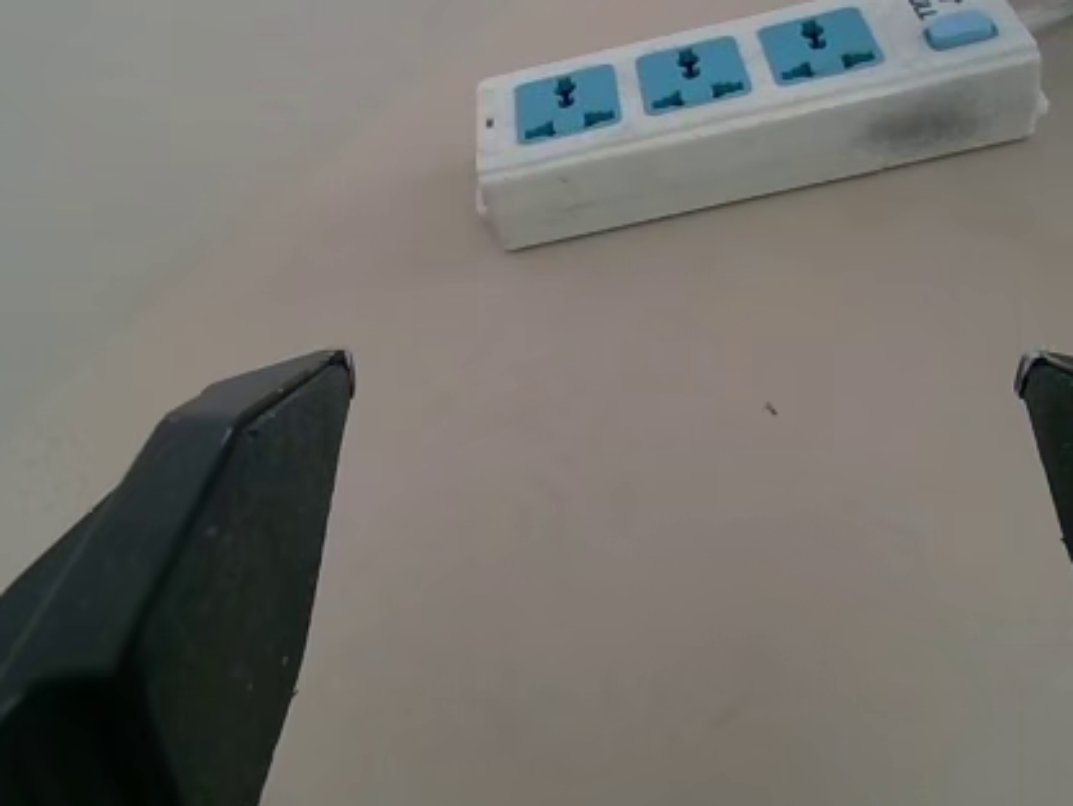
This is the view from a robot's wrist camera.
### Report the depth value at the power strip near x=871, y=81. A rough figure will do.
30 cm

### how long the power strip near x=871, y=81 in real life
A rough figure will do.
17 cm

